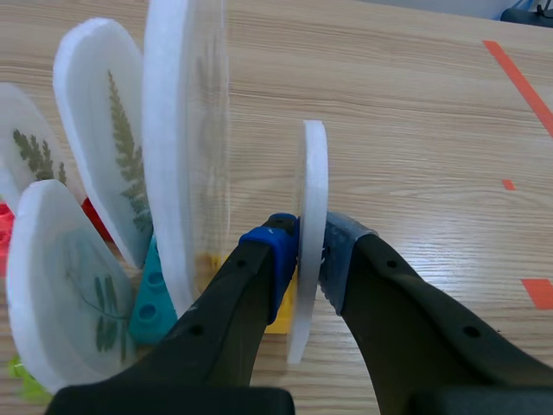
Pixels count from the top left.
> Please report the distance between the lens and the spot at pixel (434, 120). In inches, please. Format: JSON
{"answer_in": 11.4}
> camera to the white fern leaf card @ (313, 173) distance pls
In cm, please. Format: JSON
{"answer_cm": 9.5}
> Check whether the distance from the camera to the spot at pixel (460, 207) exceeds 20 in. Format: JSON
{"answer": false}
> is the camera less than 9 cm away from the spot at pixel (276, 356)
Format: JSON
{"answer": false}
